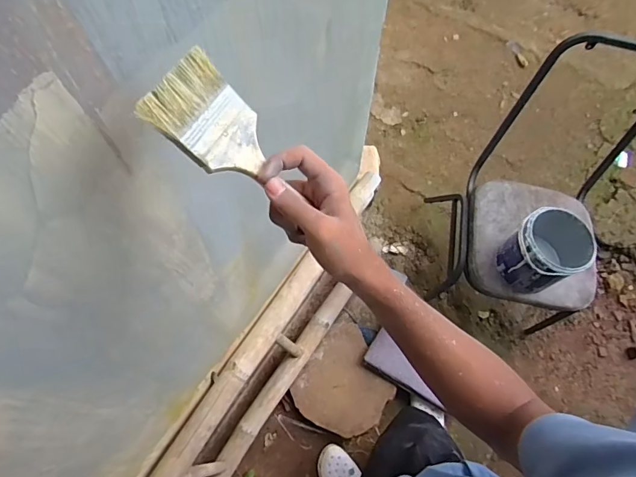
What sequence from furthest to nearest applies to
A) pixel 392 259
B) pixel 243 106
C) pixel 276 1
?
pixel 392 259
pixel 276 1
pixel 243 106

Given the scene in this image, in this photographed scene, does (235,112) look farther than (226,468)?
No

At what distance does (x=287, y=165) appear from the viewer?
37.5 cm

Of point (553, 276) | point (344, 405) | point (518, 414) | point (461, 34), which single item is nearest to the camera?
point (518, 414)

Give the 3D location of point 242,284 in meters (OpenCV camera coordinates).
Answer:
(-0.157, 0.096, 0.912)

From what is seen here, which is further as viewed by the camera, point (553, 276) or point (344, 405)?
point (344, 405)

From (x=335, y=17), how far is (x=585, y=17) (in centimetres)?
230.4

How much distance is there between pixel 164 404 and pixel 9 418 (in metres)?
0.42

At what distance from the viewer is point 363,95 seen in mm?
934

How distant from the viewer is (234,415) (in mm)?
1464

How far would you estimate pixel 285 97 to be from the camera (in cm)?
62.2

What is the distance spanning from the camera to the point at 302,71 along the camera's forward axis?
63.1 cm

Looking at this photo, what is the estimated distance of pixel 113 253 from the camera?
47.3cm

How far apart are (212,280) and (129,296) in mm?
218

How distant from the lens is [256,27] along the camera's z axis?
487 mm

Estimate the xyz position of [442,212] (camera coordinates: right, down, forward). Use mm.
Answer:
(526, -111, 1808)

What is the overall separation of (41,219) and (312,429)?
49.25 inches

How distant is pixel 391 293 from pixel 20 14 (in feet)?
1.11

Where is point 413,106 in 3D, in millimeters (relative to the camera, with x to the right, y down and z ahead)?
(442, -610, 1982)

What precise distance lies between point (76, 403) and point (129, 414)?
174 mm

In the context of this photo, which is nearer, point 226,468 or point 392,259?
point 226,468

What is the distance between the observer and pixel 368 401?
4.753 ft

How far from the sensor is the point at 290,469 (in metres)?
1.39
